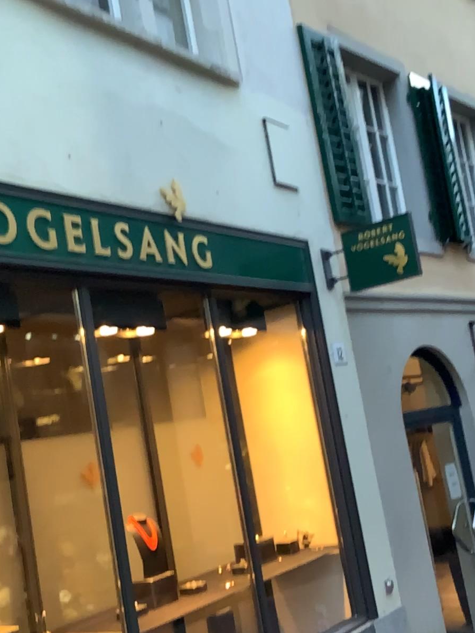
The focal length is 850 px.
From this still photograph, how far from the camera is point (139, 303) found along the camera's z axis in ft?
15.7

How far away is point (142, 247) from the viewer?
184 inches

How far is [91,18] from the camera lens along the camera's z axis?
4.74m

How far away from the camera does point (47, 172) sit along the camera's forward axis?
418 centimetres

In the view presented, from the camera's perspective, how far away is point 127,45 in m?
4.94

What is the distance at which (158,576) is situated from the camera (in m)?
4.75

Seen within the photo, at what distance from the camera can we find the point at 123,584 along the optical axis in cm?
435

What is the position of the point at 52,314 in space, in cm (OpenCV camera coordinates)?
(-92, -1, 420)

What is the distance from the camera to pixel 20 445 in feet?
15.0

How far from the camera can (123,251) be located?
454 centimetres
